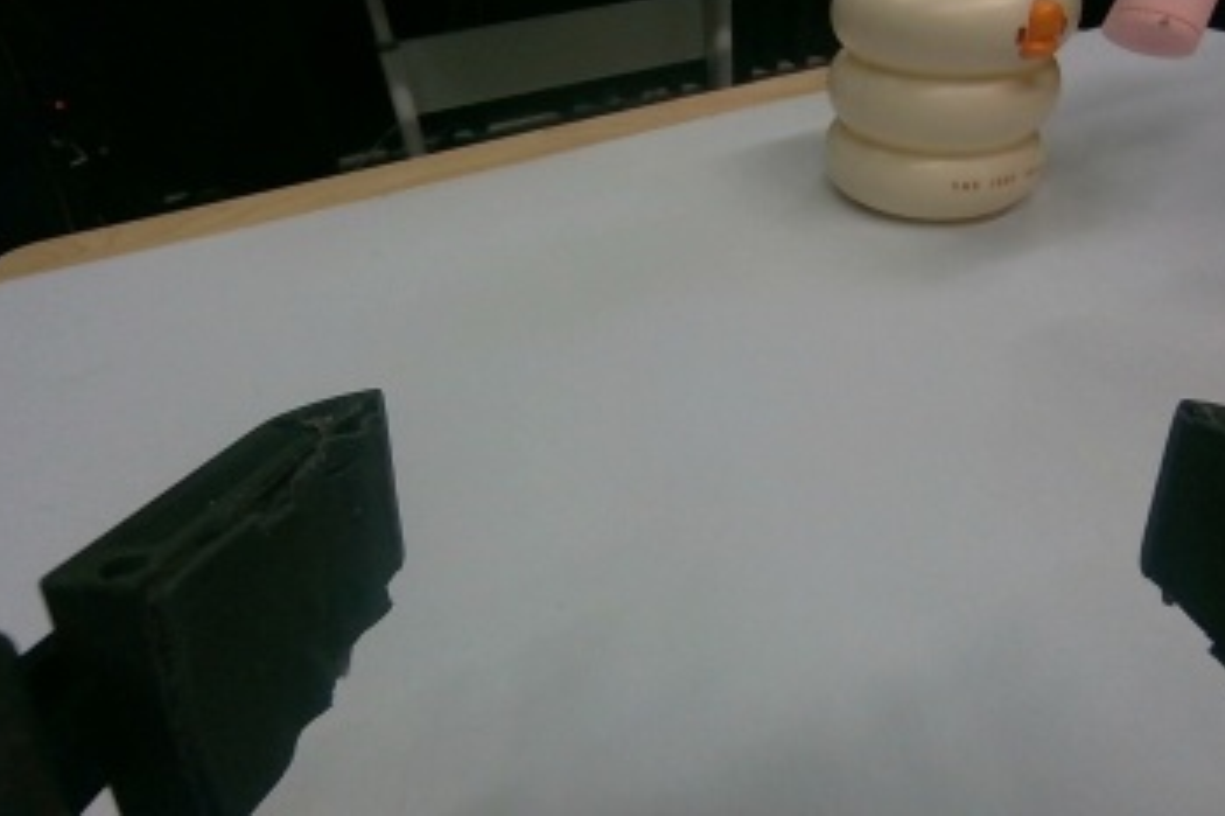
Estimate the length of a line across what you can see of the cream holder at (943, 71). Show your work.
Real size ≈ 9.5 cm
Edges: (831, 98), (1055, 98)
Apparent size = 1055 − 831 = 224 px
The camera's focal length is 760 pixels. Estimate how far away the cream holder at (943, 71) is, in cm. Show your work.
Depth = focal length × real size / apparent size = 760 × 9.5 / 224 = 32.2 cm
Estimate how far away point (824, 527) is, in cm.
21.5
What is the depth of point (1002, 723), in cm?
16.9
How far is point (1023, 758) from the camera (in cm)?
16.3
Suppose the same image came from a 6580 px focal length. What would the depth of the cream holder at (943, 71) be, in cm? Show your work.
Depth = focal length × real size / apparent size = 6580 × 9.5 / 224 = 279.1 cm
